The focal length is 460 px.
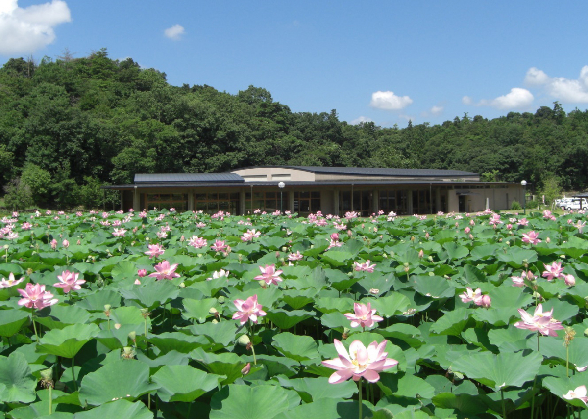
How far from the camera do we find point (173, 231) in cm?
682

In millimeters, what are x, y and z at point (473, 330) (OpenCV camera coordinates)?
(828, 559, 2139)

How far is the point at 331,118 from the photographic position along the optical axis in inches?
2430

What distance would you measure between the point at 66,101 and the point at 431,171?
34.4 metres

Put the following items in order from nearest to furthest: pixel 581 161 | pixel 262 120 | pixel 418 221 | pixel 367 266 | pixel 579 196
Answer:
pixel 367 266
pixel 418 221
pixel 579 196
pixel 262 120
pixel 581 161

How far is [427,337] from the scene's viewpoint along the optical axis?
228 cm

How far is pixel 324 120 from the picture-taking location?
62.3m

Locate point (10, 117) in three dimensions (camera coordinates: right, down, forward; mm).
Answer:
(-26656, -8579, 43531)

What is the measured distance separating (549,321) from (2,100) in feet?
188

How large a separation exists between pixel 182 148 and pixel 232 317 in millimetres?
43742

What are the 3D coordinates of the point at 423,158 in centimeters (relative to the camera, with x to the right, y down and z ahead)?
(2128, -844, 7644)

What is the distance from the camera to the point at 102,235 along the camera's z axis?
594 cm

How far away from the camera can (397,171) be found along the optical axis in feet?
132

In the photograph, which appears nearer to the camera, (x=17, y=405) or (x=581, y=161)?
(x=17, y=405)

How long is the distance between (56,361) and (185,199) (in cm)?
2838

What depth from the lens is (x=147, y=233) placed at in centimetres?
663

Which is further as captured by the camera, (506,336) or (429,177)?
(429,177)

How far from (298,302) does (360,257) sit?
174 cm

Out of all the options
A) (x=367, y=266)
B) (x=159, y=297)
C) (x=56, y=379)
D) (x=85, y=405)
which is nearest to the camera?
(x=85, y=405)

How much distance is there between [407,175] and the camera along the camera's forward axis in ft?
128

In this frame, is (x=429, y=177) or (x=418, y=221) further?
(x=429, y=177)

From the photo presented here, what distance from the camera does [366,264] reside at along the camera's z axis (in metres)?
3.37

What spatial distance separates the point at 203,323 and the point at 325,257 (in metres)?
1.57
